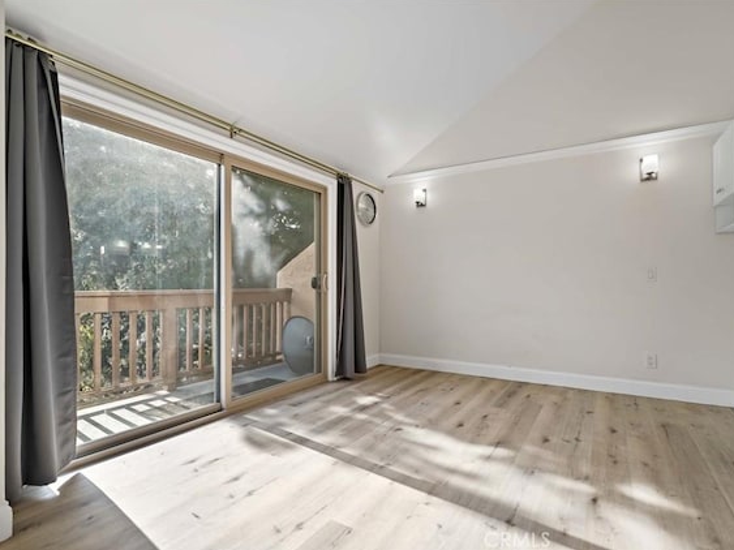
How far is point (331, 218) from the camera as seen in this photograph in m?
4.03

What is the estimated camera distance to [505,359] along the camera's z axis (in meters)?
4.00

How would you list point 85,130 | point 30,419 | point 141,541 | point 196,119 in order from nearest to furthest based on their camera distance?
point 141,541
point 30,419
point 85,130
point 196,119

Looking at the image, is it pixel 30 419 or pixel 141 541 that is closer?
pixel 141 541

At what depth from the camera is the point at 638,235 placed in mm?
3374

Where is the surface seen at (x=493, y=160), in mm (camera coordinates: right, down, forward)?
(1329, -1194, 4077)

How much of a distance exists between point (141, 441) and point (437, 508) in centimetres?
181

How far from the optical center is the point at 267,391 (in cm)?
333

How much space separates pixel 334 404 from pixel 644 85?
3648mm

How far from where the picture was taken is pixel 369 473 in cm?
205

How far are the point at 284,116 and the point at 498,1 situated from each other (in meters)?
1.72

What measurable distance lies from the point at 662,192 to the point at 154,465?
4.21 meters

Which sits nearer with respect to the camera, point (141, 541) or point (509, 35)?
point (141, 541)

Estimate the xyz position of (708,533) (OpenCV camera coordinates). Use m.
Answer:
(1.35, 1.02, 1.52)

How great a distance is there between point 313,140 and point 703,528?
3.48 meters

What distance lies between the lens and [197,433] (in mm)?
2591

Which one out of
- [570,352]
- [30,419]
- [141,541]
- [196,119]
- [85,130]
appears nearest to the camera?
[141,541]

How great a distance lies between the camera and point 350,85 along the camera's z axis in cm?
304

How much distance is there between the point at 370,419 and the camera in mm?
2878

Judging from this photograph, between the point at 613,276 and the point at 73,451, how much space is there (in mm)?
4074

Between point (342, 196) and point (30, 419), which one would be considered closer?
point (30, 419)

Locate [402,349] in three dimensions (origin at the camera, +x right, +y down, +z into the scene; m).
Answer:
(0.42, 0.89, 4.66)

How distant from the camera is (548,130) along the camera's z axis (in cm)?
370
